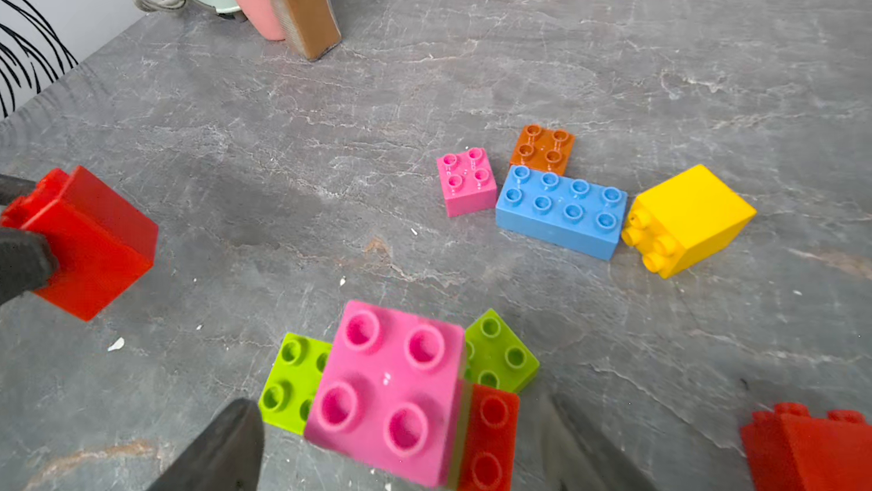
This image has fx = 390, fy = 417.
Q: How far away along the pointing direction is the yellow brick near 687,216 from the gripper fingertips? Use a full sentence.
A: In the pointing direction, the distance still to close between the jaws and the yellow brick near 687,216 is 0.099 metres.
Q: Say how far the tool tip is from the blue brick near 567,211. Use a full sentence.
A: The Euclidean distance from the gripper fingertips to the blue brick near 567,211 is 0.152 metres.
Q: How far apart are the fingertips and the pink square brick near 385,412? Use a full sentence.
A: Measured at the fingertips, my distance to the pink square brick near 385,412 is 0.010 metres.
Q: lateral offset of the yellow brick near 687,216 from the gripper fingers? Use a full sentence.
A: To be in line with the yellow brick near 687,216, the fingertips should slide 0.135 metres right.
